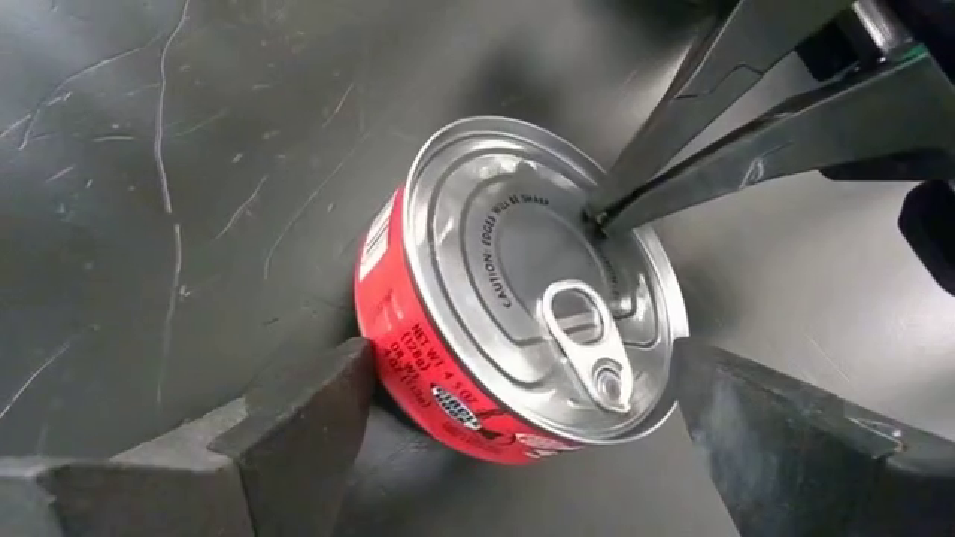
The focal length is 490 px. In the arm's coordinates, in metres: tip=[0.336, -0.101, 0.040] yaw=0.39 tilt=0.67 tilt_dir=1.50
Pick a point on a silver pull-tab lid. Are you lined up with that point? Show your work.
Silver pull-tab lid: pixel (521, 299)
Going straight down, the gripper lands at: (526, 357)
Gap right in the picture ≈ 0.000 m
Gap up in the picture ≈ 0.014 m
Picture right, in the arm's axes = (cos(yaw), sin(yaw)) = (cos(0.39), sin(0.39)) = (0.925, 0.380)
Picture up, in the arm's axes = (-sin(yaw), cos(yaw)) = (-0.380, 0.925)
Move = gap right * picture right + gap up * picture up = 0.000 * (0.925, 0.380) + 0.014 * (-0.380, 0.925) = (-0.005, 0.013) m
New position = tip + move = (0.336, -0.101) + (-0.005, 0.013) = (0.331, -0.088) m
Length of the move = sqrt((-0.005)^2 + 0.013^2) = 0.014 m
Lined up (within 0.02 m)? 0.014 < 0.02, so yes
